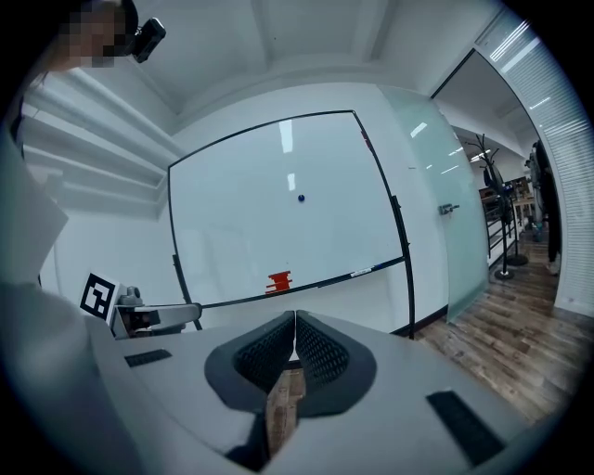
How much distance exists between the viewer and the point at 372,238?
62.6cm

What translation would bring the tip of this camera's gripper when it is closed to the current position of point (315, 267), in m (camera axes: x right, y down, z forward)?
(0.086, 0.076, 0.524)

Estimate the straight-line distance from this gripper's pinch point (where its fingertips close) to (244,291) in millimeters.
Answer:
622

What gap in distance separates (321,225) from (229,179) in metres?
0.518

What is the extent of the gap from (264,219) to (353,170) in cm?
49.7

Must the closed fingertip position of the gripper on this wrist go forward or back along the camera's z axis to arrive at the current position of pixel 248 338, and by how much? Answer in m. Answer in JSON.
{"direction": "back", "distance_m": 0.039}

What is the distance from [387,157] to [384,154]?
32 mm

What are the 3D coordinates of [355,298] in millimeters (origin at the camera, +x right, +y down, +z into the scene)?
(409, 422, 921)

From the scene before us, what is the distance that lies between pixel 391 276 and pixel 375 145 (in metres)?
1.046

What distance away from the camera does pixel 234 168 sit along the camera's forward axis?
0.647 metres

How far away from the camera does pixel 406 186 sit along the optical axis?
92.4 centimetres

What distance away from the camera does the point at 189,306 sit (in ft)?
0.555

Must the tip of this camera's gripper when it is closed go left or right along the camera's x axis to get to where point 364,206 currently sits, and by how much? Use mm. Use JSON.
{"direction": "right", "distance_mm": 326}

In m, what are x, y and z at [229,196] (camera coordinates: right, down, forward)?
(-0.338, -0.215, 0.645)

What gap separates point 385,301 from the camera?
2.994ft

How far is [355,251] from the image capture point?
0.626m

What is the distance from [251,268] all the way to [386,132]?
1.504 meters

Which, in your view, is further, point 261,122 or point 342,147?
point 261,122

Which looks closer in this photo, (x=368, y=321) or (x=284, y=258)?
(x=284, y=258)

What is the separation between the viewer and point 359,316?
0.918 metres

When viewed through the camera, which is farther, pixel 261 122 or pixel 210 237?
pixel 261 122

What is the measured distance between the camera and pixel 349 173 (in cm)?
63.3

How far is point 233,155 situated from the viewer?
64.9cm

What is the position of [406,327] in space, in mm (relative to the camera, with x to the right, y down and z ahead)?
(645, 519, 625)

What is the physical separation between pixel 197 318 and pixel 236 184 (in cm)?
63.8
